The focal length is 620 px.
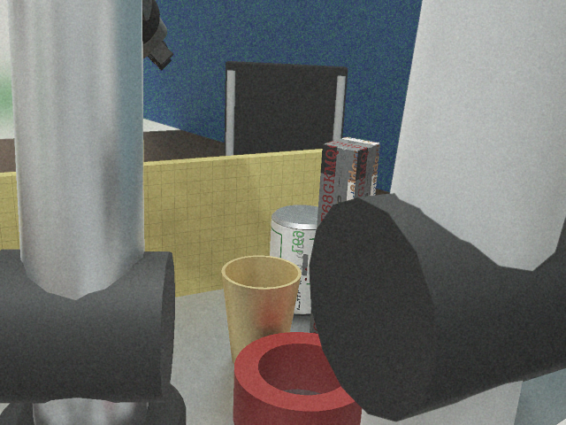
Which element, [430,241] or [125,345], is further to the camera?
[125,345]

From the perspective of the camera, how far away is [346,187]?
1.946 ft

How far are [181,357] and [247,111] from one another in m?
1.641

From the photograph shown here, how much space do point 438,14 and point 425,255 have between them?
0.324 ft

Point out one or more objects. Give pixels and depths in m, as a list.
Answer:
- cup (256, 304): 0.555 m

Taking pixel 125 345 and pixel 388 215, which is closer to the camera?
pixel 388 215

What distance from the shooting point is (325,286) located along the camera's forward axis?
1.073 ft

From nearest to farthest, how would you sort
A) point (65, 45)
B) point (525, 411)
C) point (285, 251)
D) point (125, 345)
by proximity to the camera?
point (65, 45)
point (125, 345)
point (525, 411)
point (285, 251)

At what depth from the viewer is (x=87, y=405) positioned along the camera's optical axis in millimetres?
419

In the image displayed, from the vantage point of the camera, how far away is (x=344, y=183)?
593 millimetres

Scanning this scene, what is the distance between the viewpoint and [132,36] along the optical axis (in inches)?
15.30

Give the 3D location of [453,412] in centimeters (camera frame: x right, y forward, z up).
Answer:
(8.2, 29.9, -9.6)

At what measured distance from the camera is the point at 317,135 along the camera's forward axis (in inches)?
86.51

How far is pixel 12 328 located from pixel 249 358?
204 mm

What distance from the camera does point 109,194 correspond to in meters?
0.392

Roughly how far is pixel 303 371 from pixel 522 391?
0.682ft

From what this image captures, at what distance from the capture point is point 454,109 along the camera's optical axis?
0.254 meters

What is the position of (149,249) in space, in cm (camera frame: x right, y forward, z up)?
(-20.1, 93.0, -5.5)
